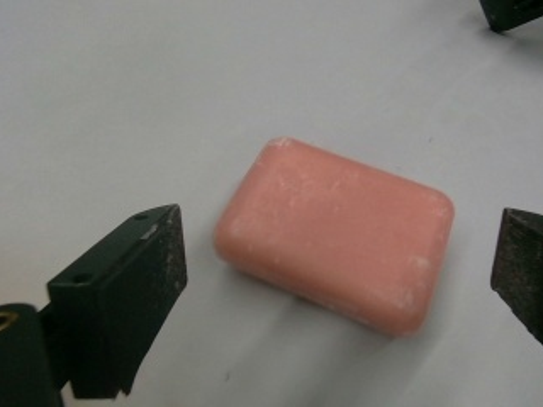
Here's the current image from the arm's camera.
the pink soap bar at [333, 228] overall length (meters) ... 0.074
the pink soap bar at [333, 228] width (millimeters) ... 52
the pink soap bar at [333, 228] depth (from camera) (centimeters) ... 12.6
